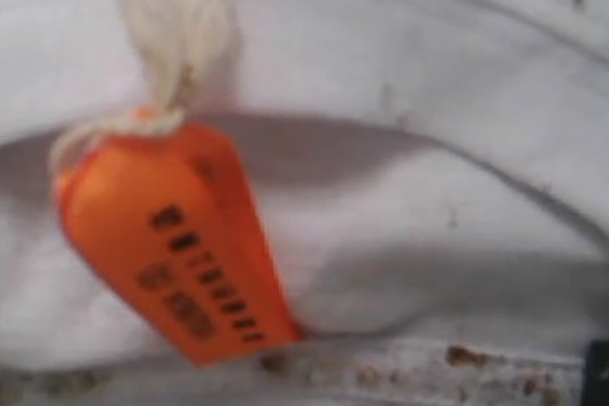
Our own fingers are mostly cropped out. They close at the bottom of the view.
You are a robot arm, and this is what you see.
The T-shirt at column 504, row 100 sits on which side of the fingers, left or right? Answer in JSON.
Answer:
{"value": "right"}
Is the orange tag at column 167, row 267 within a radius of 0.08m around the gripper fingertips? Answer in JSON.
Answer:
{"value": true}
